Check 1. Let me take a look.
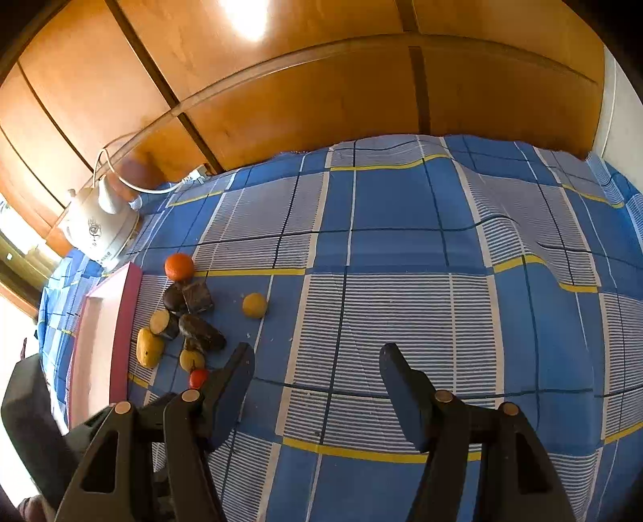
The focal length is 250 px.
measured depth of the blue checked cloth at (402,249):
22.3 cm
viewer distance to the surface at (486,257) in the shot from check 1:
18.8 cm
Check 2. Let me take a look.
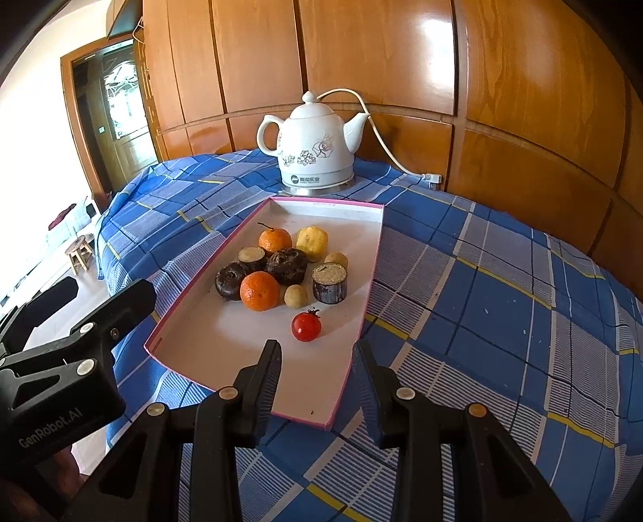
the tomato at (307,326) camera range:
20.9 cm
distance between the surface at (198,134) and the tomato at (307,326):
110.2 cm
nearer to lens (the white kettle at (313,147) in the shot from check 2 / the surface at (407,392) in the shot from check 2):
the surface at (407,392) in the shot from check 2
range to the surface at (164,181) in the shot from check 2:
69.5 cm
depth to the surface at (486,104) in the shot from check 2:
29.1 cm
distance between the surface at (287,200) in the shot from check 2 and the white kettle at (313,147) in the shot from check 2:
11.1 cm
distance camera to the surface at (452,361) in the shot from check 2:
19.8 cm
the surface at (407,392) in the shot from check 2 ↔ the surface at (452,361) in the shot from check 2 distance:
15.5 cm
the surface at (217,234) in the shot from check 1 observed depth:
31.8 cm
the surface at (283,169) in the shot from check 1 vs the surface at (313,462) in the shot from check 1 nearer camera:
the surface at (313,462) in the shot from check 1
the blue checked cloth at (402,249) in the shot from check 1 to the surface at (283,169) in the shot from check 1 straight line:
22.3 cm
